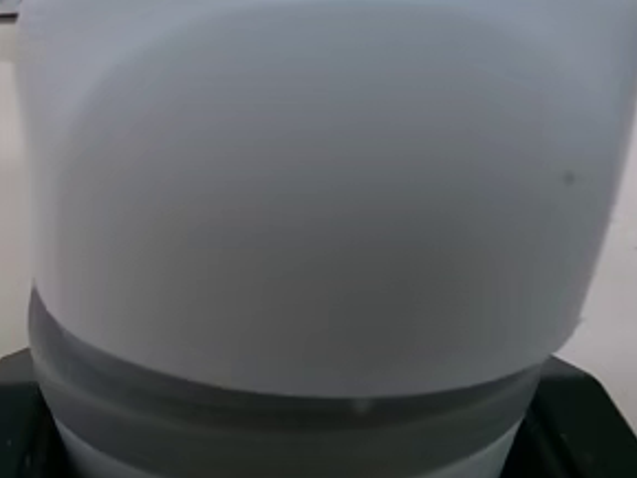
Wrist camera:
The camera sees the spot at pixel (318, 320) at a depth of 56 mm.
Along the camera's viewing axis, the spot at pixel (582, 377) is 79 mm out.
The distance from the camera to the spot at pixel (294, 446) is 60 mm.
